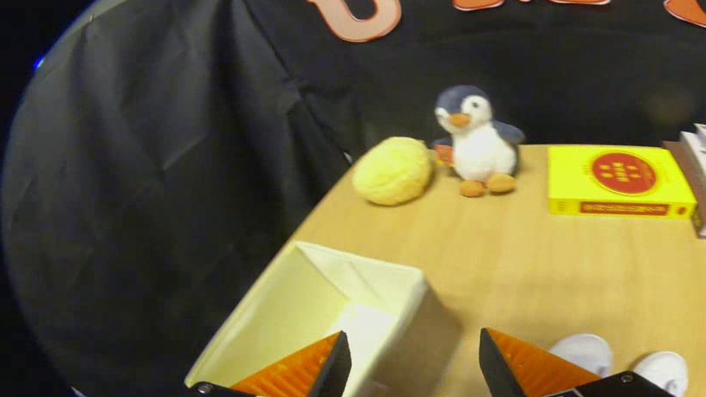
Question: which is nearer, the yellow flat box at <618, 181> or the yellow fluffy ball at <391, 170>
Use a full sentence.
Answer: Looking at the yellow flat box at <618, 181> and the yellow fluffy ball at <391, 170>, what sits nearer the lens is the yellow flat box.

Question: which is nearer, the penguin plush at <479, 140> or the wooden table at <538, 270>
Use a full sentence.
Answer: Looking at the penguin plush at <479, 140> and the wooden table at <538, 270>, what sits nearer the lens is the wooden table.

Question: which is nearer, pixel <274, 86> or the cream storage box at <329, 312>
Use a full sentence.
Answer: Looking at pixel <274, 86> and the cream storage box at <329, 312>, what sits nearer the lens is the cream storage box at <329, 312>.

